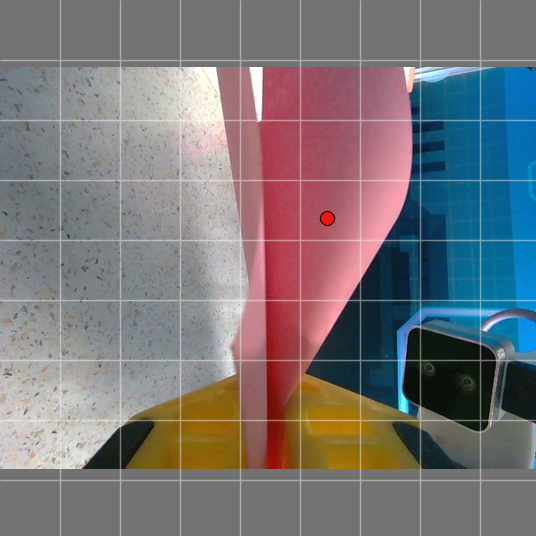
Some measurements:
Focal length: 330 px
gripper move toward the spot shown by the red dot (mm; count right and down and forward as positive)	(+12, -49, +3)
